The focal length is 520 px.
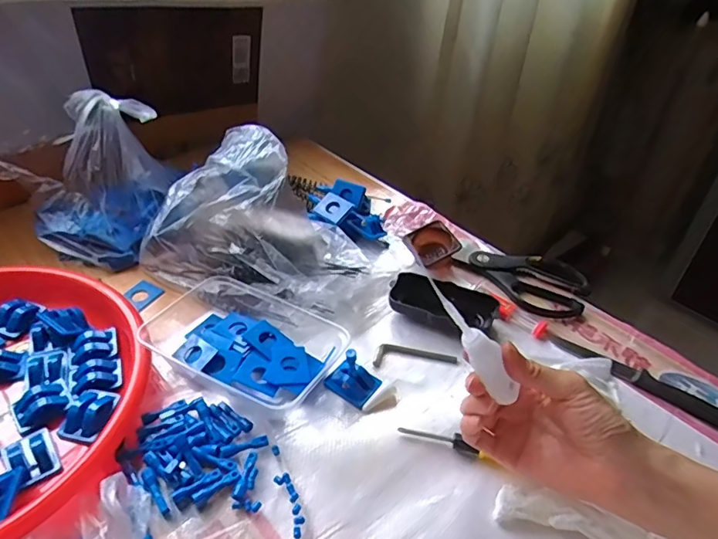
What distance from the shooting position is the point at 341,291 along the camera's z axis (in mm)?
537

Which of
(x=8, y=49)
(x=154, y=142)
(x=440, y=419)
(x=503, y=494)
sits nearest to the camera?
(x=503, y=494)

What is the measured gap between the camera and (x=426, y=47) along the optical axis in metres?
1.085

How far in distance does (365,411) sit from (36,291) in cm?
35.7

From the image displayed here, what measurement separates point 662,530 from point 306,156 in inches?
25.48

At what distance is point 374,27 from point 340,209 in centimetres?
59.5

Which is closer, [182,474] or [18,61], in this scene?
[182,474]

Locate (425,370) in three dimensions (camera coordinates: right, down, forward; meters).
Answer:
(0.063, 0.096, 0.494)

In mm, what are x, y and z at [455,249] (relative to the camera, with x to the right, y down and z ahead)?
(113, -23, 603)

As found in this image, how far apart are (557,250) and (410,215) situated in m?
1.289

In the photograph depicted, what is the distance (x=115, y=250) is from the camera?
582mm

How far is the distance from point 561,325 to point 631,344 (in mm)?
70

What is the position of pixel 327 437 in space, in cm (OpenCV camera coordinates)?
(-2.6, 14.1, 43.3)

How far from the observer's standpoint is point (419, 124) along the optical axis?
122.6cm

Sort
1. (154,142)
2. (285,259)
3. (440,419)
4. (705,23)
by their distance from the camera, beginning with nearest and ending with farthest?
(440,419), (285,259), (154,142), (705,23)

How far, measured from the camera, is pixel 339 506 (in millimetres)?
388

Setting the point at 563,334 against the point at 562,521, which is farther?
the point at 563,334

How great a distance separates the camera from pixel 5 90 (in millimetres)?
653

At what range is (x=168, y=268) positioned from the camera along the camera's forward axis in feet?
1.858

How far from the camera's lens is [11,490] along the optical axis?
36.6 centimetres

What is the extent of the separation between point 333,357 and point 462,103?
0.890 m

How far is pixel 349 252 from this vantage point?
0.579m
